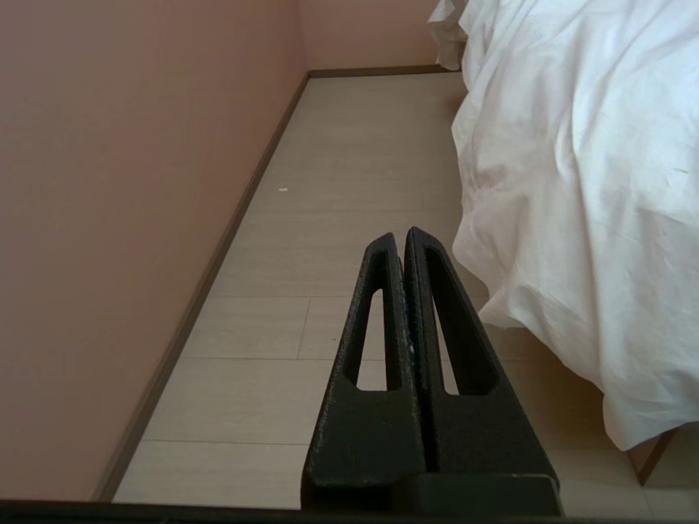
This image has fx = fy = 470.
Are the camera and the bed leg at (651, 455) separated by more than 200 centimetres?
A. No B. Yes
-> A
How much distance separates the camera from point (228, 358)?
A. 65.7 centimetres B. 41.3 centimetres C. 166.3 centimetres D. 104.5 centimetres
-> D
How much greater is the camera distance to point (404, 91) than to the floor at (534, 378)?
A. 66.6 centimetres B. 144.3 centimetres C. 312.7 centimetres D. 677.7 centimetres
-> B
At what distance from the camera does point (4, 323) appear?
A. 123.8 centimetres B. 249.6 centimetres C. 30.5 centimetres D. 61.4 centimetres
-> D
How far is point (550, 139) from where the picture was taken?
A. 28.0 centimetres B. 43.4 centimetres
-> B
